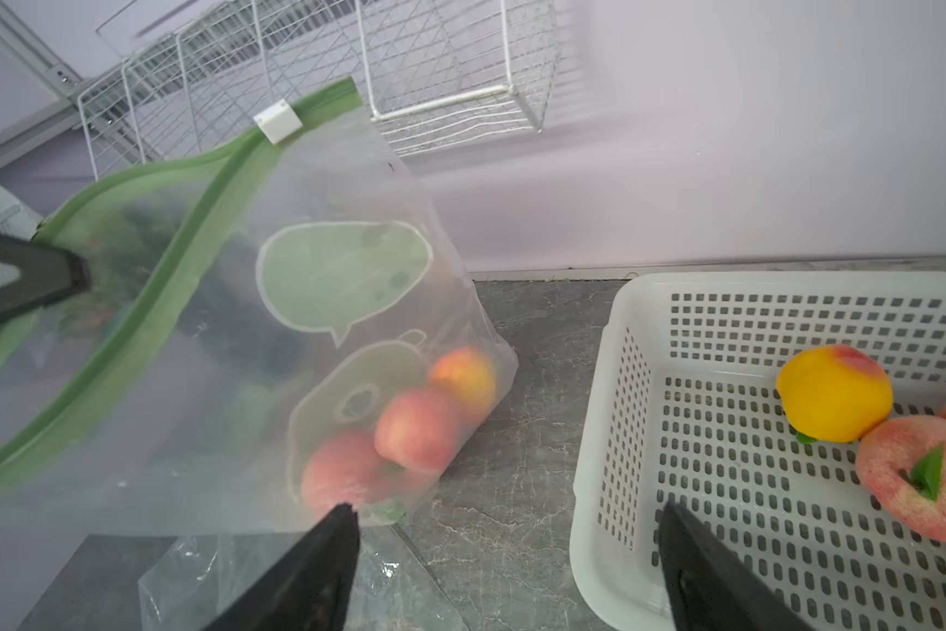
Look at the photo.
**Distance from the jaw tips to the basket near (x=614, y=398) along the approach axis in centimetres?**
18.6 cm forward.

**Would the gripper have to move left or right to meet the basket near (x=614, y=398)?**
Hmm, right.

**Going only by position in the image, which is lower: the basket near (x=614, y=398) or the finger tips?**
In the image, the finger tips appear lower than the basket near (x=614, y=398).

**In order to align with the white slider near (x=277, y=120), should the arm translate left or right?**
Looks like left.

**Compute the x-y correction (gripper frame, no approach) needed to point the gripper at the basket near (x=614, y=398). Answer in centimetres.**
Shift 8.9 cm right and 10.4 cm down.

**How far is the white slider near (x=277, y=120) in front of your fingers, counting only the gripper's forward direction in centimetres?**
It's 10.0 cm.

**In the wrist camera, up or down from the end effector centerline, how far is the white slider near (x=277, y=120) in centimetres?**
Target offset 8.9 cm up.

